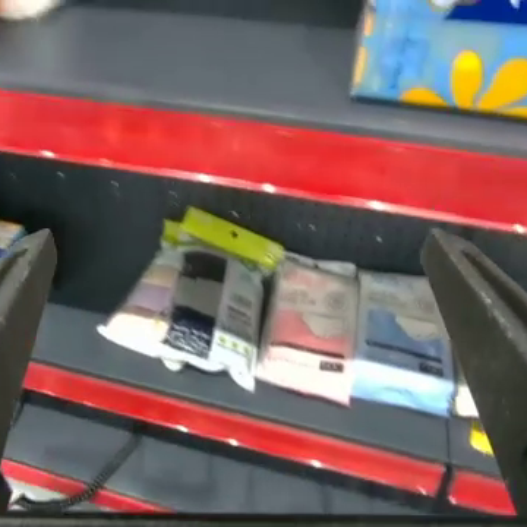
Let's figure out how wide the plastic-wrapped pack at 309,334 is. Report lengths in mm. Answer: 131 millimetres
